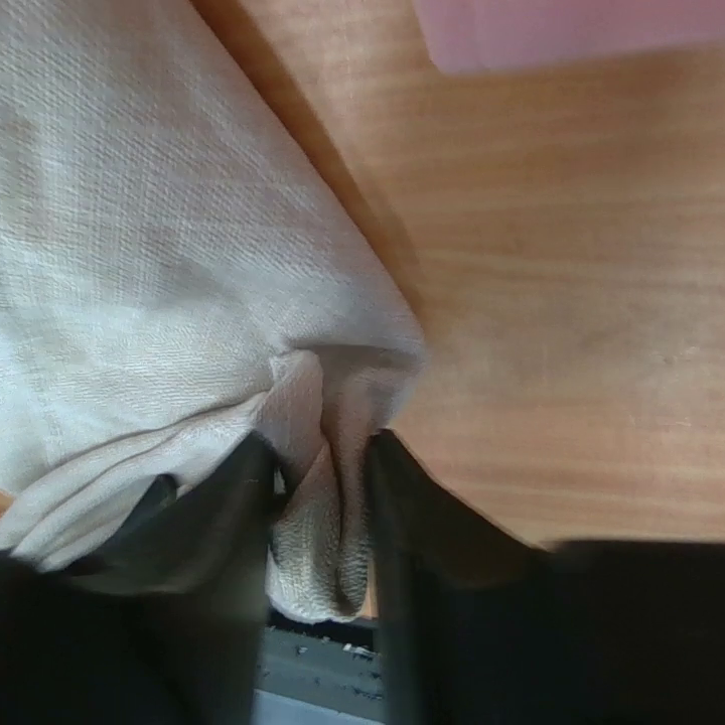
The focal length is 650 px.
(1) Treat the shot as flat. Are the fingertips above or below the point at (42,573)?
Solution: above
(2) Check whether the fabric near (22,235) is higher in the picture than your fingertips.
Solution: yes
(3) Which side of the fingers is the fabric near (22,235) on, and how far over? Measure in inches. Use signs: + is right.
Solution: -2.7
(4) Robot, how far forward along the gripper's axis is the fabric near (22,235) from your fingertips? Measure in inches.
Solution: 1.4
